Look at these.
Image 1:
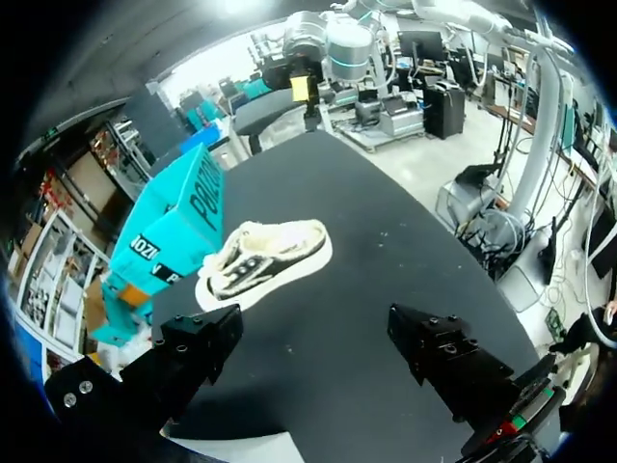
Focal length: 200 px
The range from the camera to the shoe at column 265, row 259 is 265 mm.
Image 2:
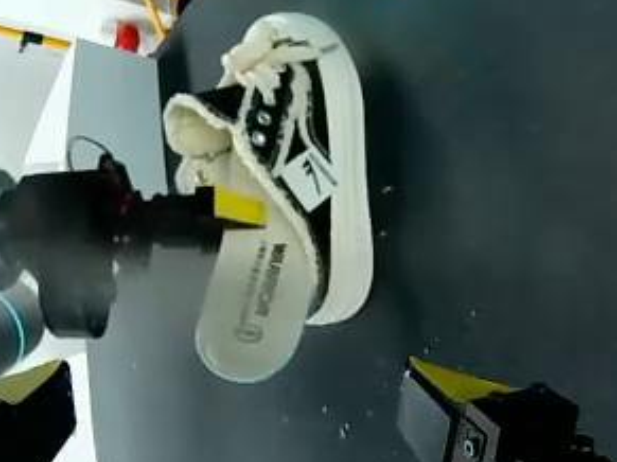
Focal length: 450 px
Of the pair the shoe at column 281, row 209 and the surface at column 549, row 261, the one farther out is the shoe at column 281, row 209.
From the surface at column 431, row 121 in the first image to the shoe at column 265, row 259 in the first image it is 2263 mm.
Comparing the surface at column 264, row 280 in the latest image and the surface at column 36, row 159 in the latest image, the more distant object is the surface at column 36, row 159 in the latest image.
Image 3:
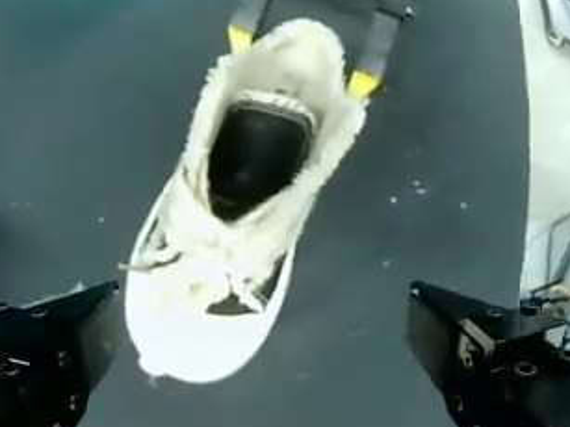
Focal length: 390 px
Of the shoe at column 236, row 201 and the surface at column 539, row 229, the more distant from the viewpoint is the surface at column 539, row 229.
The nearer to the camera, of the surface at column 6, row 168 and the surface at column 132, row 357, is the surface at column 132, row 357.
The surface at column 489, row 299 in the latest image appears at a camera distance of 265 mm.
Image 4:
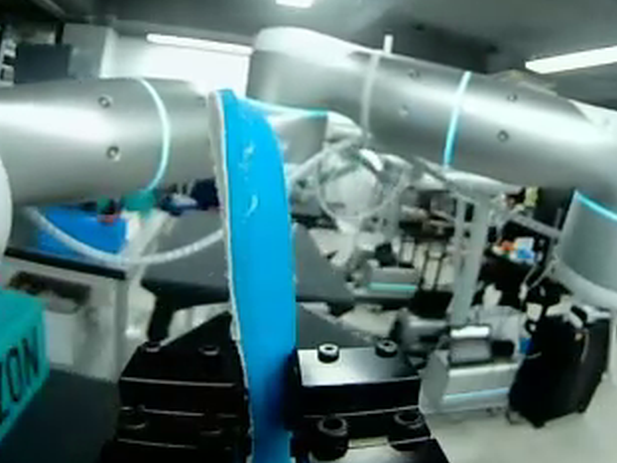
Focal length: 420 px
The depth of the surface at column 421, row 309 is 2415 mm.
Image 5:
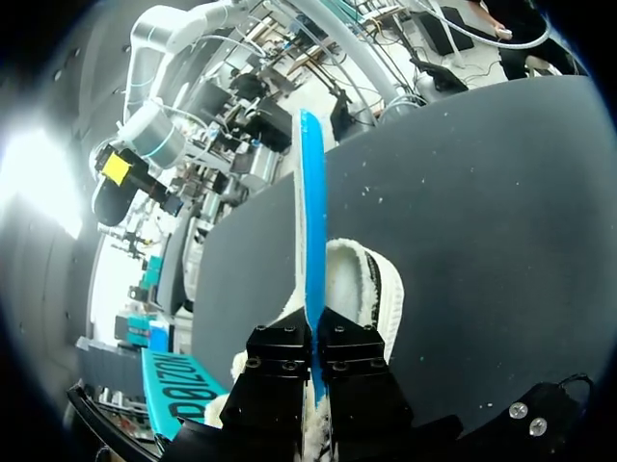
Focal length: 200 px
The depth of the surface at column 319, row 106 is 2003 mm.
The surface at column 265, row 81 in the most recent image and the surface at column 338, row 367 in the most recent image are 4370 mm apart.
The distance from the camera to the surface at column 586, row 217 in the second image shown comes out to 206 mm.
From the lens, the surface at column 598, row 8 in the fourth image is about 2575 mm away.
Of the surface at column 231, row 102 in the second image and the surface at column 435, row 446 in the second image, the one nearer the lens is the surface at column 435, row 446 in the second image.
